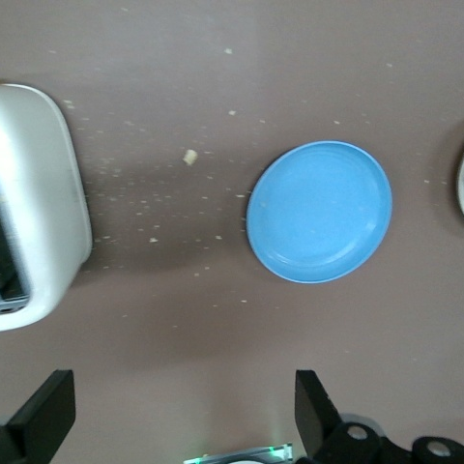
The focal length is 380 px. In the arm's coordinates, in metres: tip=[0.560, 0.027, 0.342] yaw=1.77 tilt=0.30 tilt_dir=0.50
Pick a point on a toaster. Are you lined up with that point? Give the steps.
Toaster: pixel (43, 193)
Where the gripper would land: (176, 186)
Gap right in the image ~ -0.121 m
Gap up in the image ~ 0.032 m
Image right, in the arm's axes = (cos(yaw), sin(yaw)) = (cos(1.77), sin(1.77)) = (-0.198, 0.980)
Image up, in the arm's axes = (-sin(yaw), cos(yaw)) = (-0.980, -0.198)
Move = gap right * image right + gap up * image up = -0.121 * (-0.198, 0.980) + 0.032 * (-0.980, -0.198) = (-0.007, -0.125) m
Target = tip + move = (0.560, 0.027) + (-0.007, -0.125) = (0.553, -0.098) m
Length of the move = sqrt((-0.007)**2 + (-0.125)**2) = 0.125 m
Lined up (within 0.02 m)? 0.125 >= 0.02, so no
